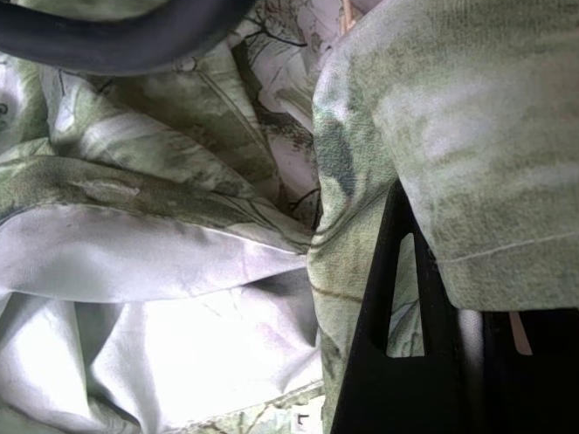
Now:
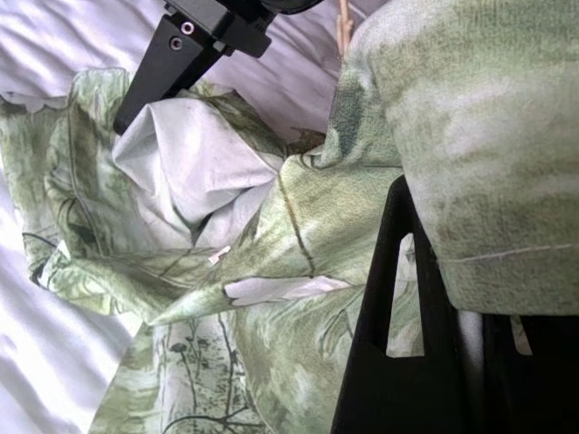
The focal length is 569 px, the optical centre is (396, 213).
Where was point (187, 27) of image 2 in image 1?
out of view
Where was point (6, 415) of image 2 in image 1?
out of view
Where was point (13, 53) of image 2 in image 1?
out of view
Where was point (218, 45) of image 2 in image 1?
out of view
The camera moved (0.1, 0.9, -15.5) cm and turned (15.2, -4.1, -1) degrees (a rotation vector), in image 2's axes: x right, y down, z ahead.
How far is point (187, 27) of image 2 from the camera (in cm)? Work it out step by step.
In image 1: out of view, so can't triangulate
Depth ≈ 28.4 cm
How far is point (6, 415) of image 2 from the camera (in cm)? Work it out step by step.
In image 1: out of view, so can't triangulate
Depth ≈ 31.5 cm
